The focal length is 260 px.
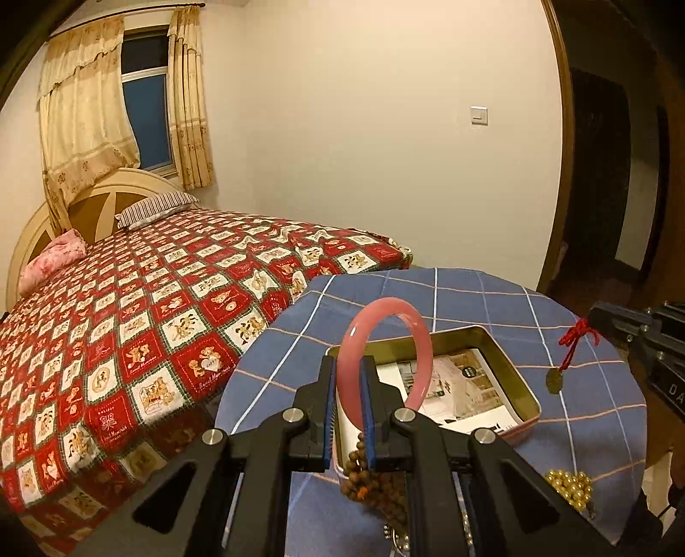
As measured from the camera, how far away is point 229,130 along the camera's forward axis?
1929 mm

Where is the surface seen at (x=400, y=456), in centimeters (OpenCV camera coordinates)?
(1.5, 4.3, 6.0)

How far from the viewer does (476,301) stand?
0.425 meters

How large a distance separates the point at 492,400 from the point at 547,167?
126.6cm

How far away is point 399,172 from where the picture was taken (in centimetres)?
142.3

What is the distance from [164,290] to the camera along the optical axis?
20.46 inches

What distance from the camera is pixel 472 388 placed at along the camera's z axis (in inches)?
10.81

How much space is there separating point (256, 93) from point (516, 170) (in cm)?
215.9

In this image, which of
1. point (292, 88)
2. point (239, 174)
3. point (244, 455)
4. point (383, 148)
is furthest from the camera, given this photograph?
point (239, 174)

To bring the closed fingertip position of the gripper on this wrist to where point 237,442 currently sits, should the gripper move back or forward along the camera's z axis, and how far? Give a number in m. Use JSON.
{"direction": "back", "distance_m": 0.066}

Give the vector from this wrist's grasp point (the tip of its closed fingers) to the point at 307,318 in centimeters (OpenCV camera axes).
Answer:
(-5.7, 0.0, 27.2)

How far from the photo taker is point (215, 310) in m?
0.433

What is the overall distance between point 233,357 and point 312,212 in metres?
1.831

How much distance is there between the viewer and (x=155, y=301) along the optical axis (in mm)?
473

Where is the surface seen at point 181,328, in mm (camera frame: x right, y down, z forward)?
(-284, 58, 392)

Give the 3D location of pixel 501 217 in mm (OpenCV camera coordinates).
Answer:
(827, -409, 1173)

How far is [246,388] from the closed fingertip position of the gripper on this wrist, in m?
0.213

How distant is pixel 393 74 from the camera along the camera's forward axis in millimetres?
1103

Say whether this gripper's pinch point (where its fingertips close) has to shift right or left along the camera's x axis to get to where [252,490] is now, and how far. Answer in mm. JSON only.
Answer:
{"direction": "left", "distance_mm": 20}

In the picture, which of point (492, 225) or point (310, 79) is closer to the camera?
point (492, 225)

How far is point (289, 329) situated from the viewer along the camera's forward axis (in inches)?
15.14

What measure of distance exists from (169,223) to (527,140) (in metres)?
1.990

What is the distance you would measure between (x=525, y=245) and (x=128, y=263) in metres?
1.851

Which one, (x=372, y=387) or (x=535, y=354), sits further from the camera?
(x=535, y=354)

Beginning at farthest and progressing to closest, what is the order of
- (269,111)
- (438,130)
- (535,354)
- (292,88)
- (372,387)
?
(269,111), (292,88), (438,130), (535,354), (372,387)

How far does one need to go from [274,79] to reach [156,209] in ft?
4.588

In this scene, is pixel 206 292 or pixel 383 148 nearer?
pixel 206 292
